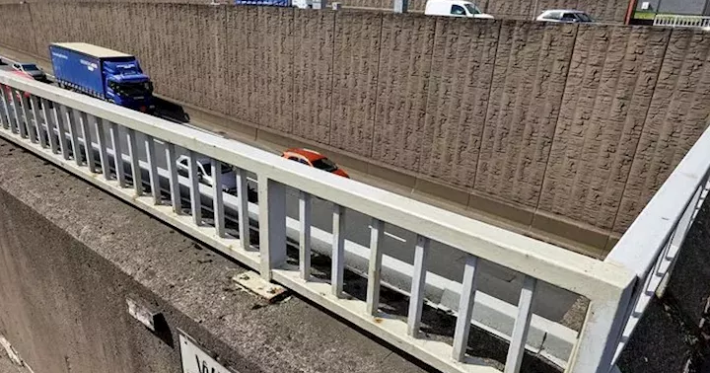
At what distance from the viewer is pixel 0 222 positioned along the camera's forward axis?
348 centimetres

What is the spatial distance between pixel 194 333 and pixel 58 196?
70.8 inches

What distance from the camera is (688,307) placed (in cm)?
302

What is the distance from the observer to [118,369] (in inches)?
108

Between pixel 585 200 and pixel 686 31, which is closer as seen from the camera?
pixel 686 31

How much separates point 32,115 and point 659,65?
361 inches

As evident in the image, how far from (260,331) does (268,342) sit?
0.09 meters

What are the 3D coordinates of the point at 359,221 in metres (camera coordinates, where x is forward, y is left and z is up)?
(11.06, -0.08, -0.83)

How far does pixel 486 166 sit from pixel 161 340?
9528 millimetres

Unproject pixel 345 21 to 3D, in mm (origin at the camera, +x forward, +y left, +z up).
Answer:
(12493, 277, 4432)

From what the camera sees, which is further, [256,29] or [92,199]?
[256,29]

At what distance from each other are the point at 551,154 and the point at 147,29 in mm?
17523

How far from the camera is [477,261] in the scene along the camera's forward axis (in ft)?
4.97

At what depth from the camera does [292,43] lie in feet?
46.3

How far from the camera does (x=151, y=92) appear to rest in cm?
1945

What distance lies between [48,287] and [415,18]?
995cm

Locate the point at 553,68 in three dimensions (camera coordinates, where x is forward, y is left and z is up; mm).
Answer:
(9284, -3904, 2330)

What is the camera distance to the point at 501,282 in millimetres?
7848

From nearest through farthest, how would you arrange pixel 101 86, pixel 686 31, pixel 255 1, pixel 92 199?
1. pixel 92 199
2. pixel 686 31
3. pixel 101 86
4. pixel 255 1

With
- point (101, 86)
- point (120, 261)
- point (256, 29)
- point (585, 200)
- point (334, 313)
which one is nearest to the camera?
point (334, 313)

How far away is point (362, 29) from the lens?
12213 millimetres

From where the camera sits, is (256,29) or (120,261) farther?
(256,29)

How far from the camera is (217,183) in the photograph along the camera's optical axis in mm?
2245
